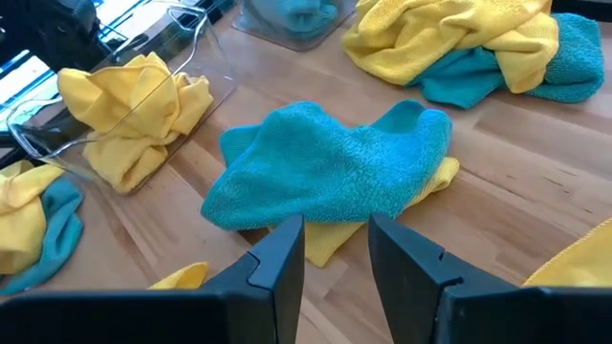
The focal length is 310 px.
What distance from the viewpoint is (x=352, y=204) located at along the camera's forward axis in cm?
24.3

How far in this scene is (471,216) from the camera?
0.849 ft

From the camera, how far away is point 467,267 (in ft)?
0.221

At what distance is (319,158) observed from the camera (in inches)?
10.85

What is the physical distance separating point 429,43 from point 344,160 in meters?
0.182

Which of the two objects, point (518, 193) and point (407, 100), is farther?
point (407, 100)

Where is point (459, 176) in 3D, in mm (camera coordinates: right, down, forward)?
(134, 4, 281)

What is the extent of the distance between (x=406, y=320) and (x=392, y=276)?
0.011 m

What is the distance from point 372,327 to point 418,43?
0.962 feet

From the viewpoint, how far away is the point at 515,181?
26.4 centimetres

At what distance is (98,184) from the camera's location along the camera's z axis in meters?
0.433

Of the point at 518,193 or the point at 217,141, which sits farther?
the point at 217,141

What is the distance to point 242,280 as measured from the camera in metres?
0.061

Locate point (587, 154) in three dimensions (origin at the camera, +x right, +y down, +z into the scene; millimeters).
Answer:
(232, -15, 257)

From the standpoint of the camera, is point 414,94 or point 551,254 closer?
point 551,254

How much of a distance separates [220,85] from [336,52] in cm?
18.2

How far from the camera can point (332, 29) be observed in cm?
45.6

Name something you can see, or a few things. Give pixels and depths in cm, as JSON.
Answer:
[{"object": "teal towel", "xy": [329, 167], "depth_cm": 26.8}]
